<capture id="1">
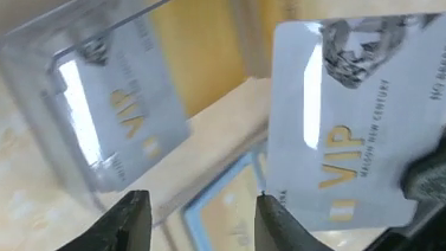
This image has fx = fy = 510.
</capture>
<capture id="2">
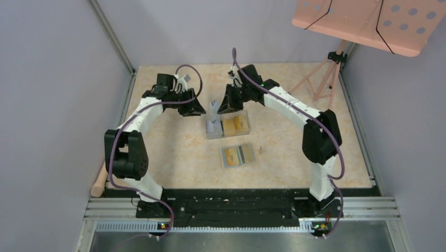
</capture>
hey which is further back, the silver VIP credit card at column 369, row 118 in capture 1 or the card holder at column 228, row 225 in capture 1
The card holder.

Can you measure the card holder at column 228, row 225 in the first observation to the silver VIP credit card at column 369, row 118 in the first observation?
22 centimetres.

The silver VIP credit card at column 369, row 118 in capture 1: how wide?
5 centimetres.

